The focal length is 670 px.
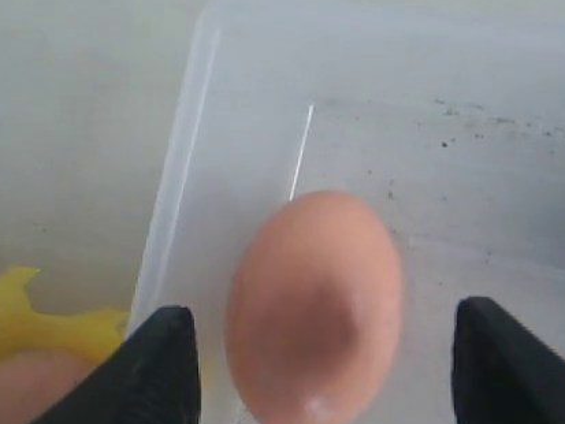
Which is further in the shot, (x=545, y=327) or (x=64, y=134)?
(x=64, y=134)

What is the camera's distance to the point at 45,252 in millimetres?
228

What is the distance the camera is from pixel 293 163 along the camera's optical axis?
201 mm

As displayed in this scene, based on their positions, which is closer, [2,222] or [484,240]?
[484,240]

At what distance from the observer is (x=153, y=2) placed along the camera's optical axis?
22.3 centimetres

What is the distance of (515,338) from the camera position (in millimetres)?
99

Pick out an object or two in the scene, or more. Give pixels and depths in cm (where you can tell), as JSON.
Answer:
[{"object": "corner egg", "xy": [315, 312], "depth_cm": 15.4}, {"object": "box wall", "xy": [174, 178]}]

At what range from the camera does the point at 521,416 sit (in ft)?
0.29

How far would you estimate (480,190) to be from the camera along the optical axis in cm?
18.1

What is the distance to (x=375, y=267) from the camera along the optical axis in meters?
0.16

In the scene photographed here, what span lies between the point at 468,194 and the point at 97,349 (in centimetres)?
10.6

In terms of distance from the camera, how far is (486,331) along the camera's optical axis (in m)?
0.10

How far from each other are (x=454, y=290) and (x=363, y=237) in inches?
1.50

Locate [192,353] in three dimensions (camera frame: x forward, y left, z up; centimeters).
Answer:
(11.6, 1.5, -2.4)

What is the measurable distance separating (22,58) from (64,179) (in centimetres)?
4.8

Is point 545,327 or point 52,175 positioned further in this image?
point 52,175

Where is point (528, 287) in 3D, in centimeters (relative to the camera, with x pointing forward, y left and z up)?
(17.5, -6.4, -2.0)
